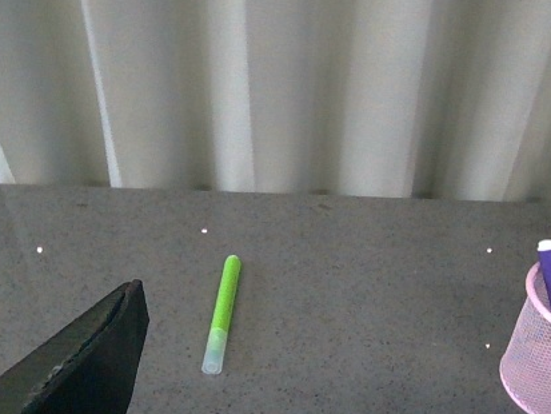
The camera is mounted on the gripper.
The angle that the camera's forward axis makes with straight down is 56°.
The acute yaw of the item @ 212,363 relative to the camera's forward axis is 4°.
